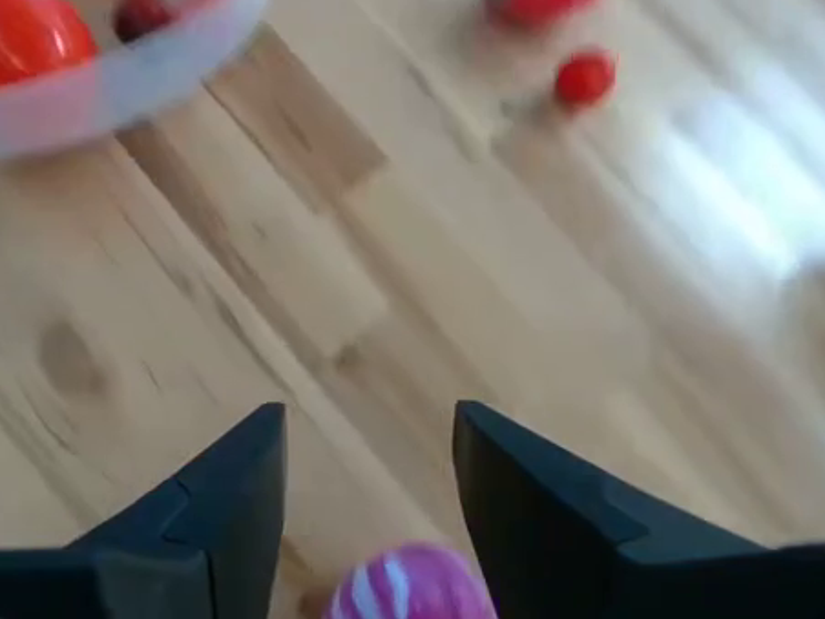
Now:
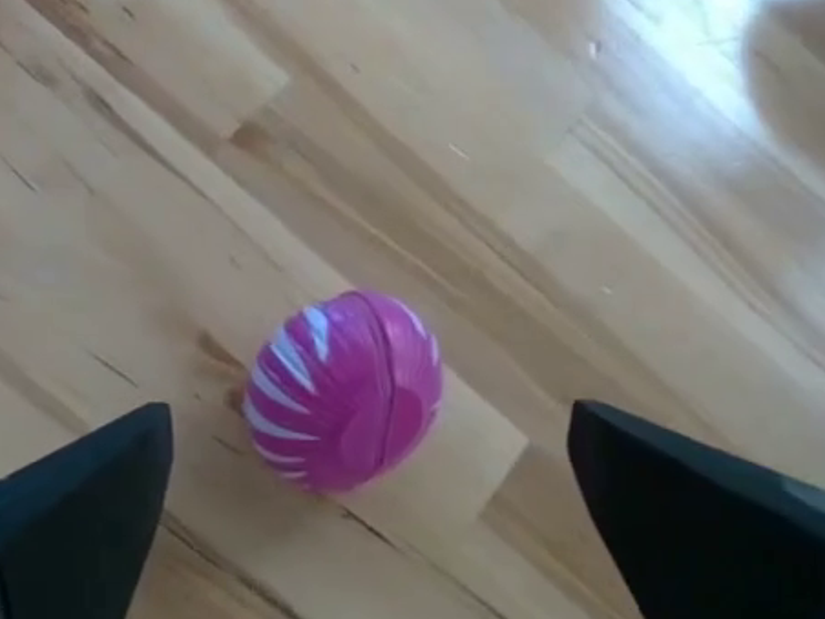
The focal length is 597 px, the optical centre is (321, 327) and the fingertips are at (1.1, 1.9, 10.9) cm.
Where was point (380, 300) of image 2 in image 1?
[448, 560]
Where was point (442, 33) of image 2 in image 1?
[527, 277]
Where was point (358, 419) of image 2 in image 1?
out of view
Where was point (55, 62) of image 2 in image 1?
[195, 273]
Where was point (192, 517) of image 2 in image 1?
out of view
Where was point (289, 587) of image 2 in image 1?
out of view
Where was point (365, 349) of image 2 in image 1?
[436, 615]
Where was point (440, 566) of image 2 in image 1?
out of view
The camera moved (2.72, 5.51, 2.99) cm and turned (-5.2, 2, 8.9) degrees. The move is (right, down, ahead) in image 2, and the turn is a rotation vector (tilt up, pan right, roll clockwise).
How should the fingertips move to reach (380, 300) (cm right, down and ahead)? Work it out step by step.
In image 1: (448, 560)
Lens distortion: small
With the camera's turn undone = (448, 560) rotated by (5.2, -2, -8.9) degrees = (452, 478)
Parallax in y = 478 − 300 = 178 px
Pixels from centre = 478 − 327 = 151 px
Depth = (focal length × move down − pixels from centre × move ahead) ÷ parallax = (597 × 5.51 − 151 × 2.99) ÷ 178 = (3289.47 − 451.49) ÷ 178 = 2837.98 ÷ 178 = 15.9 cm
Right of the camera = (x − centre x) × depth ÷ focal length = (380 − 321) × 15.9 ÷ 597 = 1.6 cm
Down from the camera = (y − centre y) × depth ÷ focal length = (300 − 327) × 15.9 ÷ 597 = -0.7 cm
Offset = (right, down, depth) − fingertips = (1.6, -0.7, 15.9) − (1.1, 1.9, 10.9) = (0.5, -2.6, 5.0) cm
Between the fingers? no
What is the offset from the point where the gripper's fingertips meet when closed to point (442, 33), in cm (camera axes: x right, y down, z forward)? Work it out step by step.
In image 1: (527, 277)
Lens distortion: small
With the camera's turn undone = (527, 277) rotated by (5.2, -2, -8.9) degrees = (492, 193)
Parallax in y = 193 − 33 = 160 px
Pixels from centre = 193 − 327 = -134 px
Depth = (focal length × move down − pixels from centre × move ahead) ÷ parallax = (597 × 5.51 − (-134) × 2.99) ÷ 160 = (3289.47 − (-400.66)) ÷ 160 = 3690.13 ÷ 160 = 23.1 cm
Right of the camera = (x − centre x) × depth ÷ focal length = (442 − 321) × 23.1 ÷ 597 = 4.7 cm
Down from the camera = (y − centre y) × depth ÷ focal length = (33 − 327) × 23.1 ÷ 597 = -11.4 cm
Offset = (right, down, depth) − fingertips = (4.7, -11.4, 23.1) − (1.1, 1.9, 10.9) = (3.6, -13.3, 12.2) cm
Between the fingers? no
